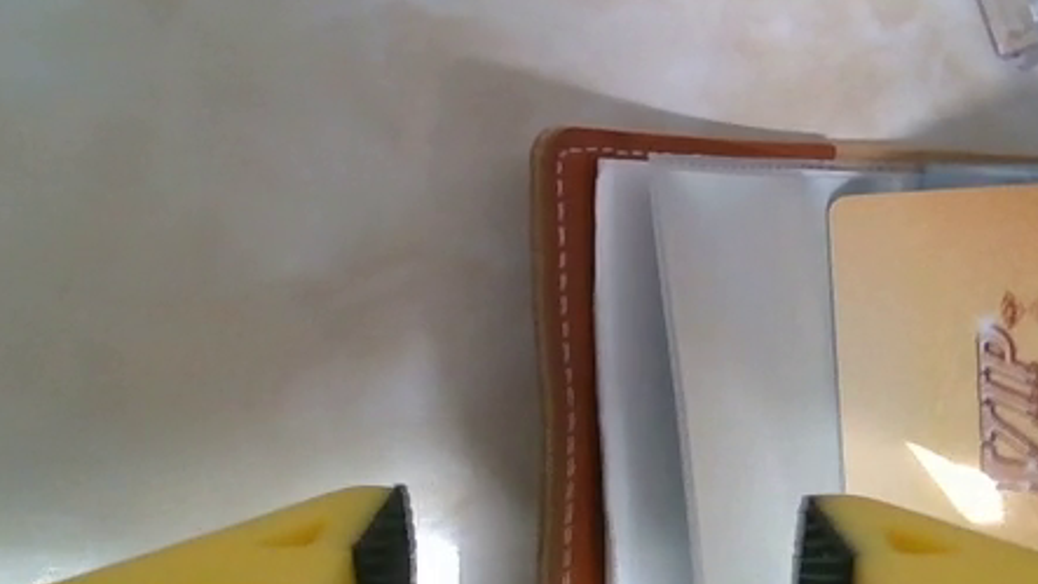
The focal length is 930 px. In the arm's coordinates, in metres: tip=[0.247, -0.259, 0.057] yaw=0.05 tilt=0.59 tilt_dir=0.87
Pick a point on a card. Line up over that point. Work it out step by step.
Card: pixel (1013, 322)
Going straight down, the gripper lands at: (480, 425)
Error right in the image ≈ 0.078 m
Error up in the image ≈ 0.014 m
Image right, in the arm's axes = (cos(yaw), sin(yaw)) = (cos(0.05), sin(0.05)) = (0.999, 0.050)
Image up, in the arm's axes = (-sin(yaw), cos(yaw)) = (-0.050, 0.999)
Move = error right * image right + error up * image up = 0.078 * (0.999, 0.050) + 0.014 * (-0.050, 0.999) = (0.077, 0.018) m
New position = tip + move = (0.247, -0.259) + (0.077, 0.018) = (0.324, -0.241) m
Distance to move = sqrt(0.077^2 + 0.018^2) = 0.079 m
Lined up to begin with (within 0.02 m)? 0.079 >= 0.02, so no
